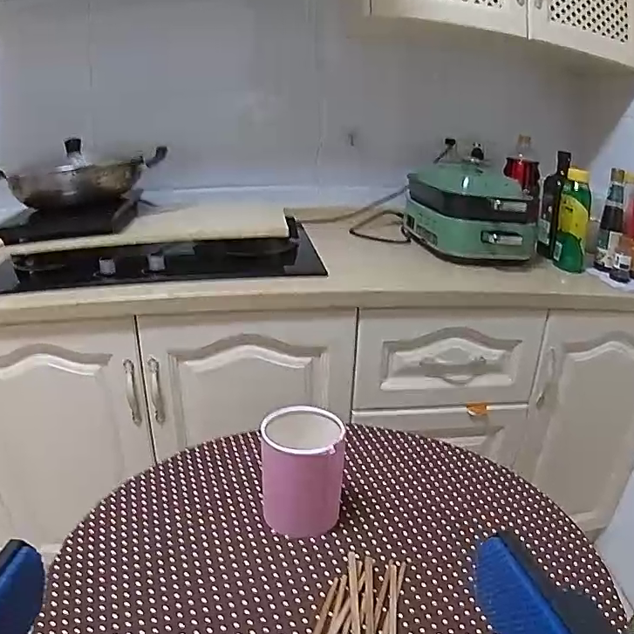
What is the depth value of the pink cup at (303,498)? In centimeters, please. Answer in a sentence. The distance between the lens and the pink cup at (303,498) is 48.2 centimeters.
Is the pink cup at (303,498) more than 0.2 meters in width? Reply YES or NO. NO
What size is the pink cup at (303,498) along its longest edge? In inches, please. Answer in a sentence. In the real world, the longest dimension of the pink cup at (303,498) is about 5.0 inches.
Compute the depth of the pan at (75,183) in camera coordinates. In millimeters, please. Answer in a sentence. The camera sees the pan at (75,183) at a depth of 983 millimeters.
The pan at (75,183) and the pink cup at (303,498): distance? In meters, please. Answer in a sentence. Measured in 3D, the distance from the pan at (75,183) to the pink cup at (303,498) is 0.826 meters.
